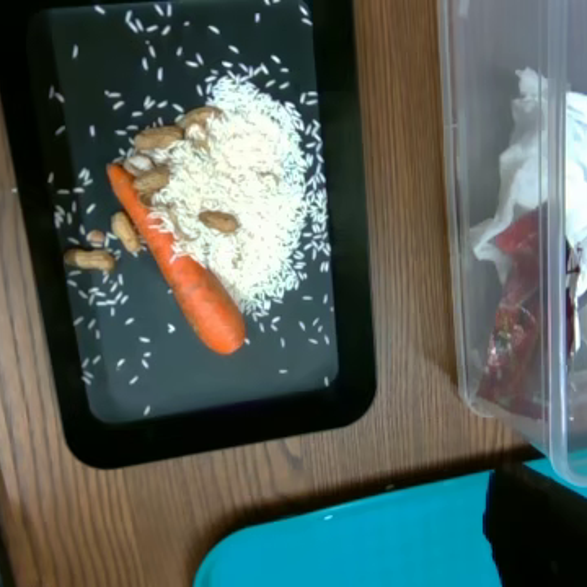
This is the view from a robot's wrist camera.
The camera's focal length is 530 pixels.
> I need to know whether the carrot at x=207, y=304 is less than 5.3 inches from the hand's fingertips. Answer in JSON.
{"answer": false}
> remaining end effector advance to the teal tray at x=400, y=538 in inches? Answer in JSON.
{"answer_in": 7.9}
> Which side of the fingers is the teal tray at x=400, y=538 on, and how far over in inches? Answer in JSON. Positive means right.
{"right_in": 4.8}
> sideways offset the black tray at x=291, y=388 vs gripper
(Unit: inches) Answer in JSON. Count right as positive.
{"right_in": 1.4}
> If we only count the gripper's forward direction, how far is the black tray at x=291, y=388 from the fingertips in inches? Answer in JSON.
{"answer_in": 8.7}
